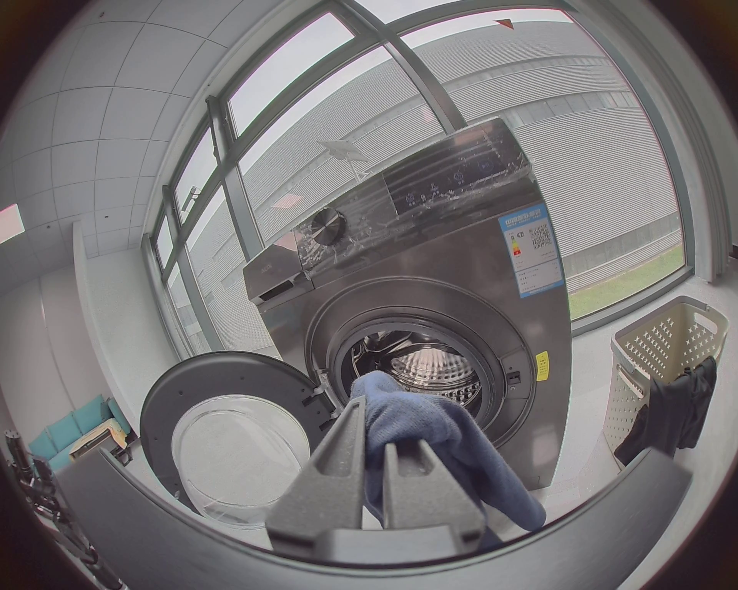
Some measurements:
How much farther than pixel (x=520, y=377) is pixel (x=283, y=379) from the camera? Give it in inches.
4.4
In three-dimensional space, how far apart are pixel (x=283, y=379) and pixel (x=520, y=377)? Give it in inches.
17.1
Looking at this photo, what's the depth of pixel (x=471, y=441)? Give it in inches.
2.4
Of pixel (x=507, y=414) and pixel (x=522, y=304), which sits deeper in the scene?
pixel (x=507, y=414)
Please estimate how far pixel (x=361, y=226) lies from pixel (x=507, y=414). Give it in inches.
16.1
Estimate how far from the lens pixel (x=361, y=226) is. Give it in inches.
11.0
